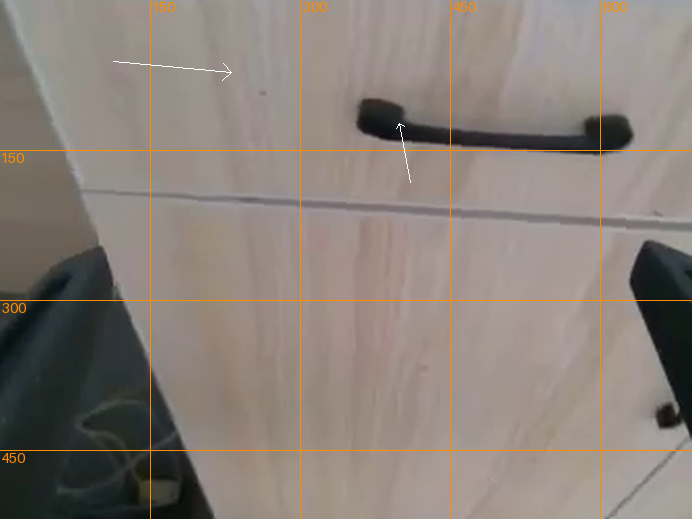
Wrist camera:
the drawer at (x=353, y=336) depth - 53.8 cm
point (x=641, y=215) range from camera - 40.6 cm
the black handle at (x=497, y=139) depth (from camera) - 34.1 cm
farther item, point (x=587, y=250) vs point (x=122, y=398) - point (x=122, y=398)
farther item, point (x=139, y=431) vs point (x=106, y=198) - point (x=139, y=431)
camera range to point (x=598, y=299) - 48.1 cm
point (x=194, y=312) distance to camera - 51.8 cm
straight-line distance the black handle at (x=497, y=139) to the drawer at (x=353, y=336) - 24.2 cm
